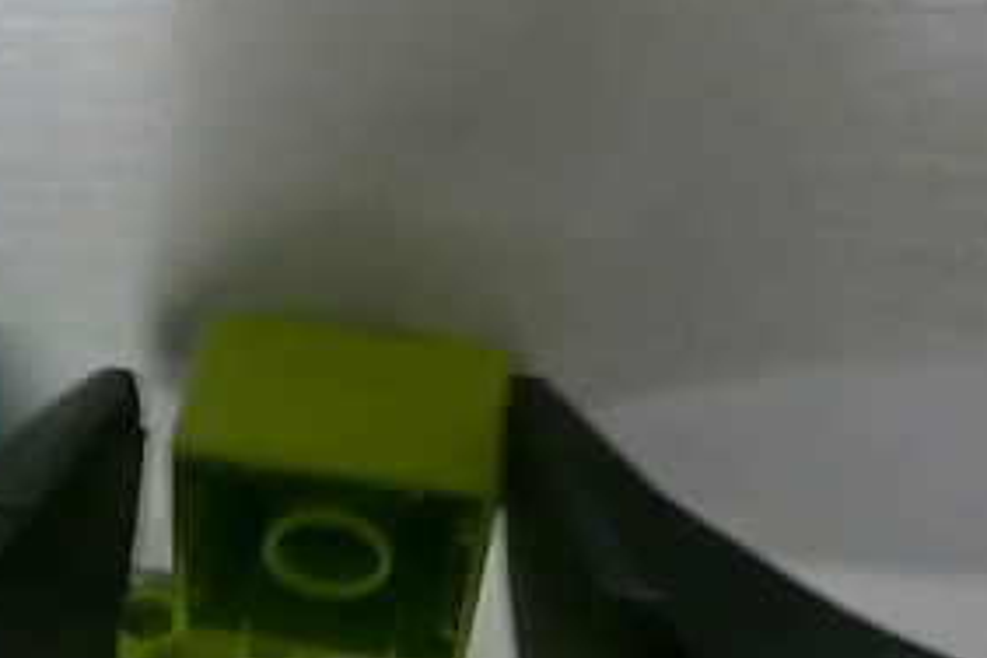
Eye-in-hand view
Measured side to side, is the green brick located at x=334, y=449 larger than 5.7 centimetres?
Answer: no
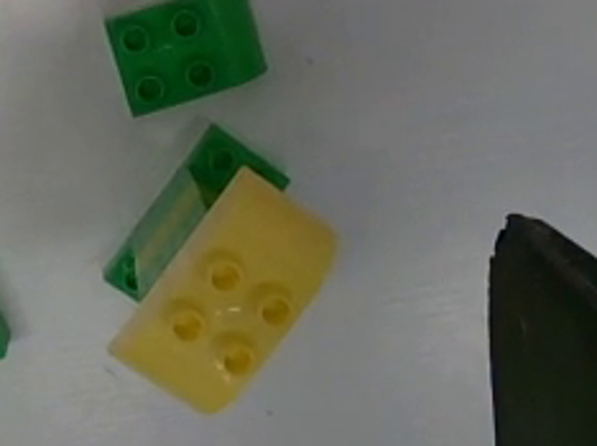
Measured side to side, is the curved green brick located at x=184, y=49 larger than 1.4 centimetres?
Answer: yes
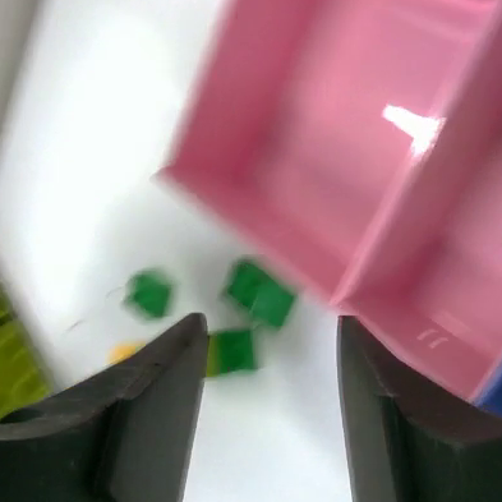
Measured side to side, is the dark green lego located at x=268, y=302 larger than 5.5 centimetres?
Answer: no
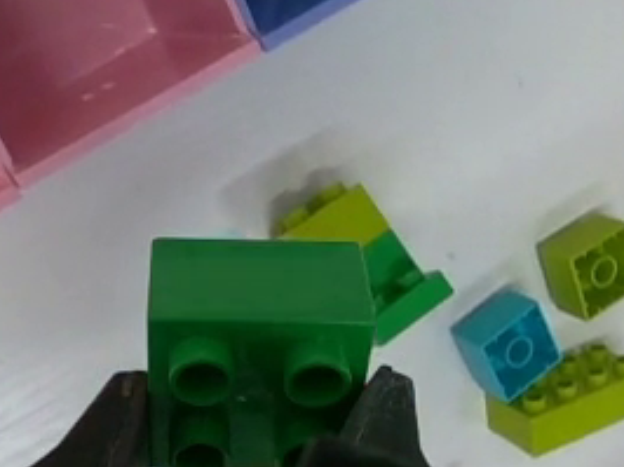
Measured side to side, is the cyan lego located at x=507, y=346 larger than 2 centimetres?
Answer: yes
